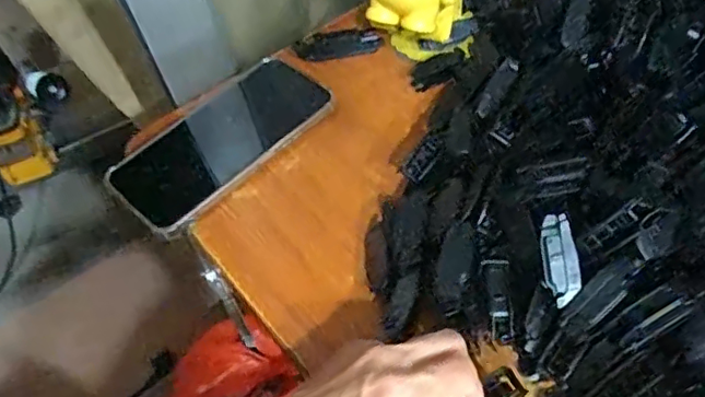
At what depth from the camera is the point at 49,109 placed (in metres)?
1.169

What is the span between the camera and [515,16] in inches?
18.37

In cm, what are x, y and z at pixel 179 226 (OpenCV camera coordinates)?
(-11.7, 1.9, 42.2)

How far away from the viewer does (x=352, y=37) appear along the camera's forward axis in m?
0.515

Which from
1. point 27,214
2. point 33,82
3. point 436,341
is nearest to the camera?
point 436,341

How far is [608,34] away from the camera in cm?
39.5

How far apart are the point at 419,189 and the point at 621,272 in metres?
0.142

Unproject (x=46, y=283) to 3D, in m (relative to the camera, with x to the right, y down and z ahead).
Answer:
(-0.591, 0.166, 1.211)

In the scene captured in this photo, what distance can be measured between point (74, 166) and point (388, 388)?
3.682 feet

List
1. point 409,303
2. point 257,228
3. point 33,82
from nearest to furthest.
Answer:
point 409,303 → point 257,228 → point 33,82

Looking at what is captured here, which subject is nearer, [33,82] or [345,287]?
[345,287]

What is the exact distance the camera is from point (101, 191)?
1.253 meters

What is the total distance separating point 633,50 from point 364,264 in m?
0.218

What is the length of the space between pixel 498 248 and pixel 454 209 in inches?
1.58

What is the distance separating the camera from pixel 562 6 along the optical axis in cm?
44.0

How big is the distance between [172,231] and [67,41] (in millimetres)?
321

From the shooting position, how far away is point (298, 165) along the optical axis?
1.491 feet

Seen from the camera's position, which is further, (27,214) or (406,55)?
(27,214)

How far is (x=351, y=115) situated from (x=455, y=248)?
6.51 inches

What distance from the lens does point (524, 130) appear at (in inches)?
15.18

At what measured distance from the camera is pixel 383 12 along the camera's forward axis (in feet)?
1.443

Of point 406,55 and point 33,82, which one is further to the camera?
point 33,82

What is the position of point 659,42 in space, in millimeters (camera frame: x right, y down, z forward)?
(195, -99, 379)
